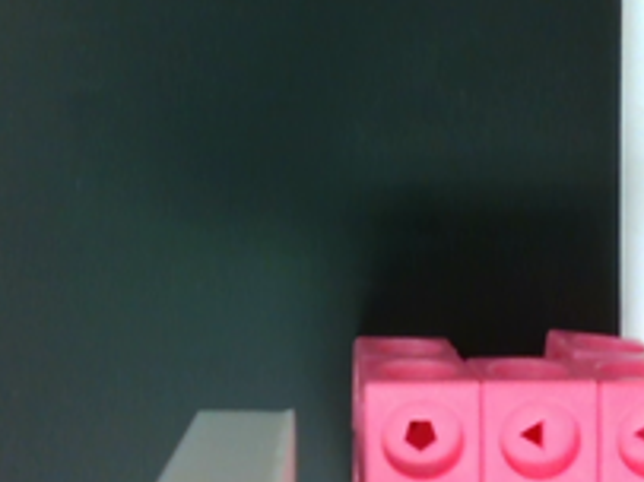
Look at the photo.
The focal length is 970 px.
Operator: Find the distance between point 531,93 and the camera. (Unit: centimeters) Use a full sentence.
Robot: The estimated depth of point 531,93 from the camera is 19.8 centimeters.
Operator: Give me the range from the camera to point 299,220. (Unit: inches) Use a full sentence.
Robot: The estimated depth of point 299,220 from the camera is 7.9 inches.
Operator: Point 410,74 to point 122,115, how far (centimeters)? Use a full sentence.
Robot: The vector from point 410,74 to point 122,115 has a length of 6.0 centimeters.
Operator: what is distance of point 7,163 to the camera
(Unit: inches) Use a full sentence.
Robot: In this image, the depth of point 7,163 is roughly 7.8 inches.
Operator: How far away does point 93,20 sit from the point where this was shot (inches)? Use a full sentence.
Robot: The depth of point 93,20 is 7.7 inches.
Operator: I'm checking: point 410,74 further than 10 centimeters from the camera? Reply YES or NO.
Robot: YES
